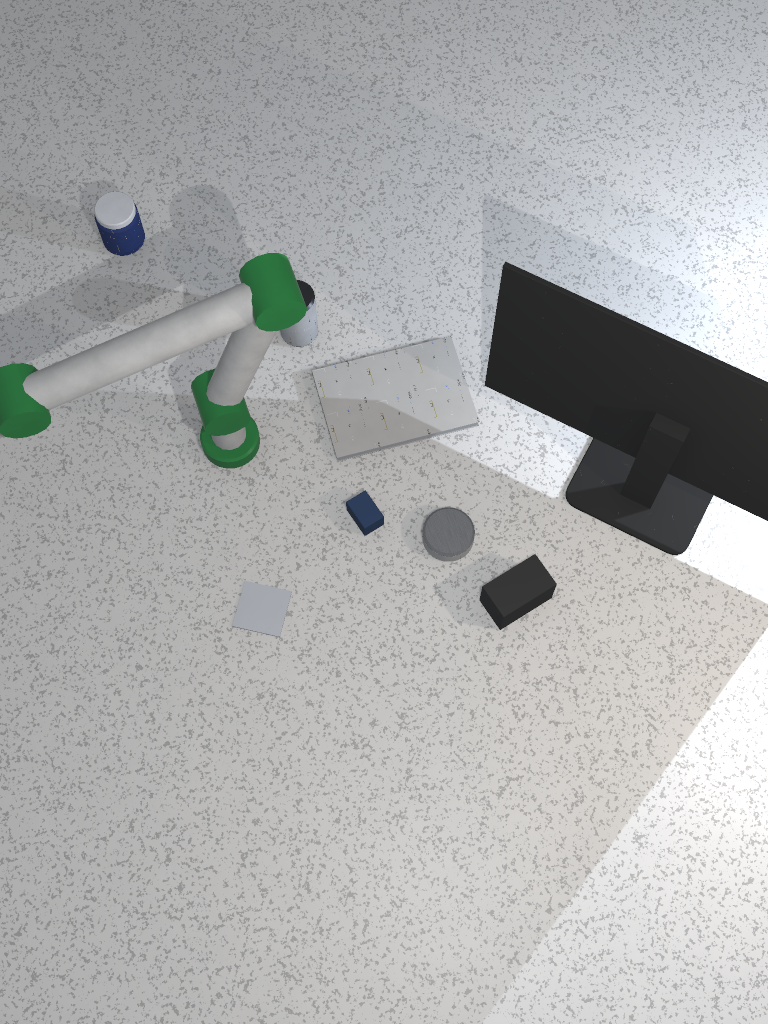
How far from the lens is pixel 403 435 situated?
227.7cm

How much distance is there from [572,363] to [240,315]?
49.7 cm

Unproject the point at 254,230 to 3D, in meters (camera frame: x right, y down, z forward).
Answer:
(-0.234, -0.508, 2.442)

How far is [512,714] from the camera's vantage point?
2.122 m

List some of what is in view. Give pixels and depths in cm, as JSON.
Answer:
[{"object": "block", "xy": [517, 591], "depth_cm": 211.8}, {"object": "tile", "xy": [262, 609], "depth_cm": 218.1}]

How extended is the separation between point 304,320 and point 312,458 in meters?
0.232

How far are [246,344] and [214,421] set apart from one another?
0.188 m

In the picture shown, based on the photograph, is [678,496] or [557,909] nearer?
[557,909]

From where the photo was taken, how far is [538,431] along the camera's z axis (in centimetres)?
229.8

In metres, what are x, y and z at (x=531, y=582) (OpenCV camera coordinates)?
(0.232, 0.111, 2.124)

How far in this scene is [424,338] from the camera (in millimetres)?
2362

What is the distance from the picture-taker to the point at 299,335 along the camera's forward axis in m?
2.313

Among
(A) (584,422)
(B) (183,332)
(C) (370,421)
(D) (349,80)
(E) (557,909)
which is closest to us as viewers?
(B) (183,332)

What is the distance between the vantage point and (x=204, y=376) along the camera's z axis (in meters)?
2.121

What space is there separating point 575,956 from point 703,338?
106.3cm

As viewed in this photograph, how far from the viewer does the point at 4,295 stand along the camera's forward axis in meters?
2.394

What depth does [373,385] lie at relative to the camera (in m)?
2.311

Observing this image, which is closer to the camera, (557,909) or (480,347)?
(557,909)
